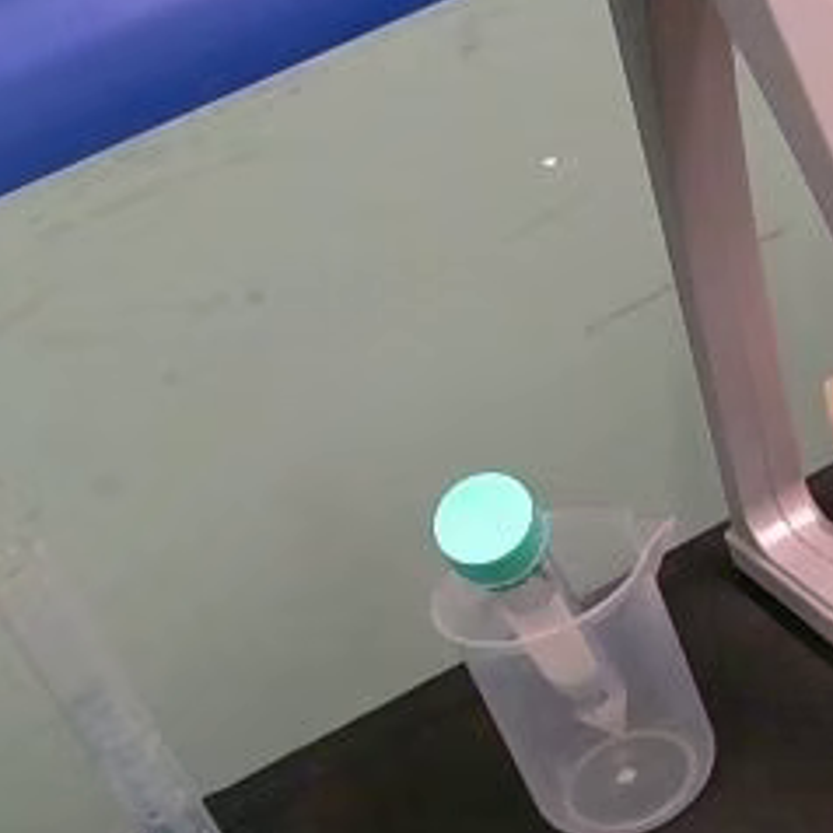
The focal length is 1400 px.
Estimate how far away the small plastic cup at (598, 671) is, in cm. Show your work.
True size ≈ 4.8 cm
Edge pixels: (479, 695), (685, 654)
Size in the image = √((685 - 479)² + (695 - 654)²) = 210 px
Distance = focal length · true size / size in the image = 1400 · 4.8 / 210 = 32.0 cm
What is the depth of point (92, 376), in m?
0.648
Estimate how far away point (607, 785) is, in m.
0.333
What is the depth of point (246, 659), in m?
0.719
